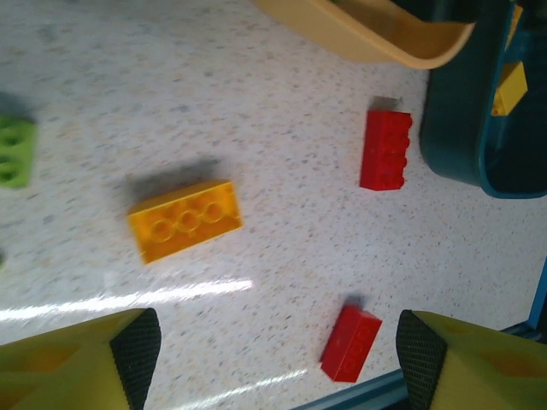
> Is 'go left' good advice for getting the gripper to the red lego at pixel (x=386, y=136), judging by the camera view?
No.
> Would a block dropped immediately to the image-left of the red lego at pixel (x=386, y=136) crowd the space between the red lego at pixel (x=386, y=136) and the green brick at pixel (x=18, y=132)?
Yes.
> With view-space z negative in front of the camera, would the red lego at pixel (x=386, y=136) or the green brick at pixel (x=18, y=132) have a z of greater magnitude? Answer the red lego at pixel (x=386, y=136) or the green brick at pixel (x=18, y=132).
The red lego.
